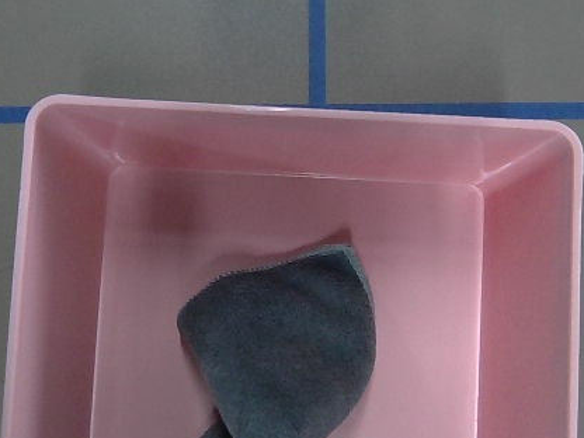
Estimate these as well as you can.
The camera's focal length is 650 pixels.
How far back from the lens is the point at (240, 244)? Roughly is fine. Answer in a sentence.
I'd say 38 centimetres.
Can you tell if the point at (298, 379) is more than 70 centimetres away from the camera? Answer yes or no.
no
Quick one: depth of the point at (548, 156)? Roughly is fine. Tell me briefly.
31 centimetres or so.
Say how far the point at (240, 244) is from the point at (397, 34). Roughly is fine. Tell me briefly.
roughly 16 centimetres
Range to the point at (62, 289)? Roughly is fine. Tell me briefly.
Looks like 32 centimetres.
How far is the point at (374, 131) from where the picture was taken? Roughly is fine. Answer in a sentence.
I'd say 31 centimetres.
